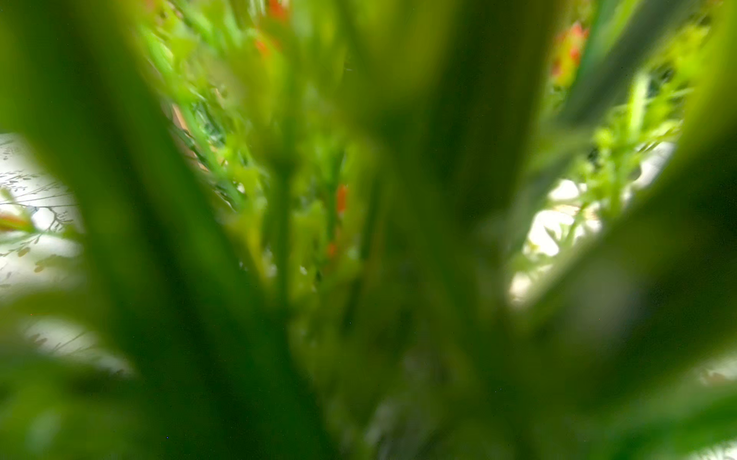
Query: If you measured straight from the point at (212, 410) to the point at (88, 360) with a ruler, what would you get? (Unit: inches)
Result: 1.4
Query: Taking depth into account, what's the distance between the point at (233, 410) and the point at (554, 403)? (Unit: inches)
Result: 3.6
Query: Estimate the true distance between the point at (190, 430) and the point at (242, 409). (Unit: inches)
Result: 0.5
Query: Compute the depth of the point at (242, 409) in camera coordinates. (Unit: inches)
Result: 2.9
